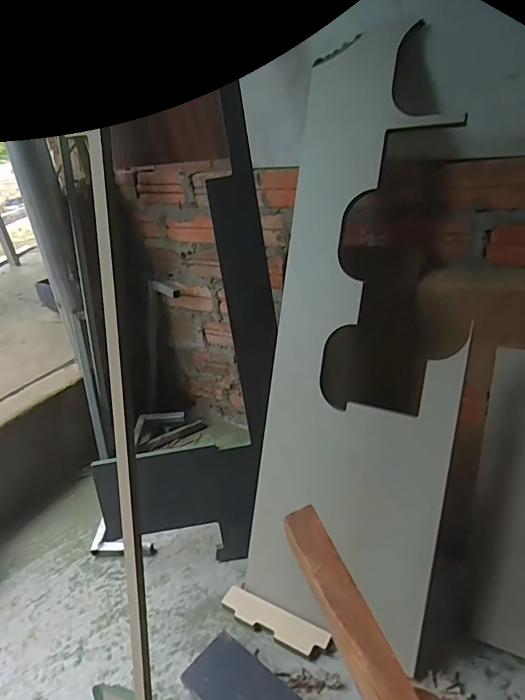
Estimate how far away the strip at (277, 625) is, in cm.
80.1
